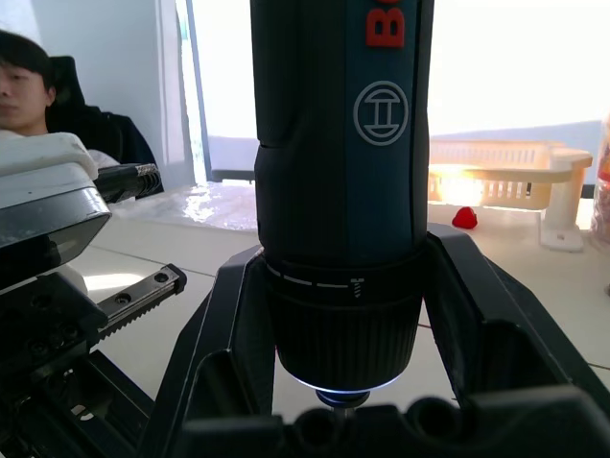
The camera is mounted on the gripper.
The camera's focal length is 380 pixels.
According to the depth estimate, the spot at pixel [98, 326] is 12.3 cm from the camera.
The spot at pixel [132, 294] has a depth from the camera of 15.0 cm.
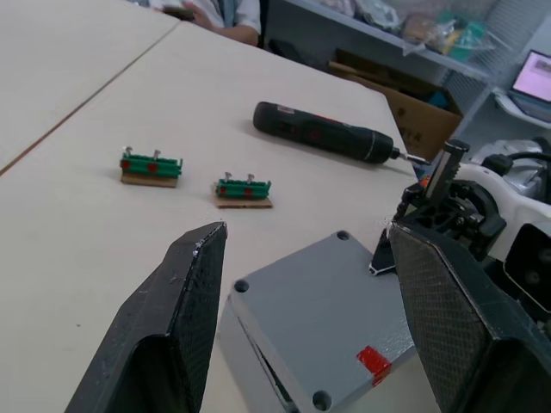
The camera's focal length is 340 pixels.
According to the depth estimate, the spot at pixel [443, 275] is 6.8 cm from the camera.
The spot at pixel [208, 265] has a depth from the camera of 7.9 cm.
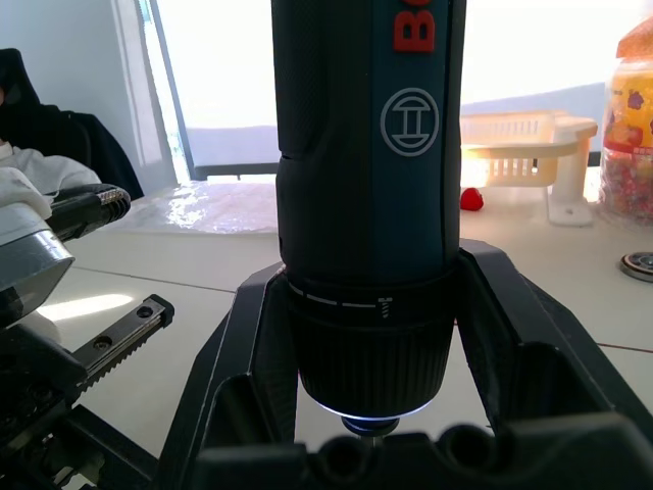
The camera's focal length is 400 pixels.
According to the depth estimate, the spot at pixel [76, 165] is 98.8 cm from the camera.
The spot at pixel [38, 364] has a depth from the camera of 11.8 cm.
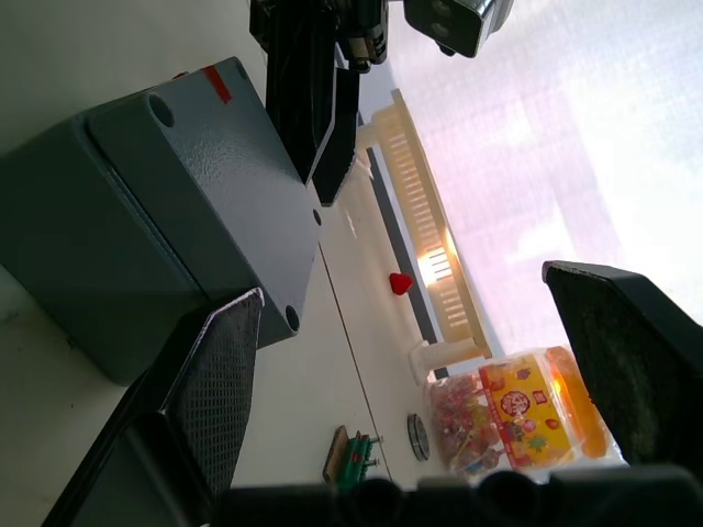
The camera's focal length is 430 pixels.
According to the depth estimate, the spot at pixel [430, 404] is 48.9 cm from the camera.
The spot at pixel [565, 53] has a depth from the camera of 65.0 cm.
